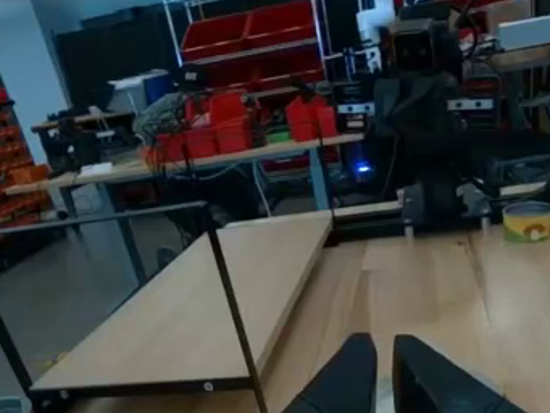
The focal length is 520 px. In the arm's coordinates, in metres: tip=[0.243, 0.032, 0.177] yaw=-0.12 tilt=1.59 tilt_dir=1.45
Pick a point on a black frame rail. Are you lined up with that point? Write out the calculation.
Black frame rail: at (54, 402)
Spot straight below the gripper: below the image
Offset right in the image ≈ -0.286 m
Offset up in the image ≈ 0.280 m
Image right, in the arm's axes = (cos(yaw), sin(yaw)) = (cos(-0.12), sin(-0.12)) = (0.993, -0.120)
Image up, in the arm's axes = (-sin(yaw), cos(yaw)) = (0.120, 0.993)
Move = offset right × image right + offset up × image up = -0.286 × (0.993, -0.120) + 0.280 × (0.120, 0.993) = (-0.250, 0.312) m
Target = tip + move = (0.243, 0.032) + (-0.250, 0.312) = (-0.007, 0.344) m
Distance to move = √((-0.250)² + 0.312²) = 0.400 m
Lined up (within 0.02 m)? 0.400 ≥ 0.02, so no
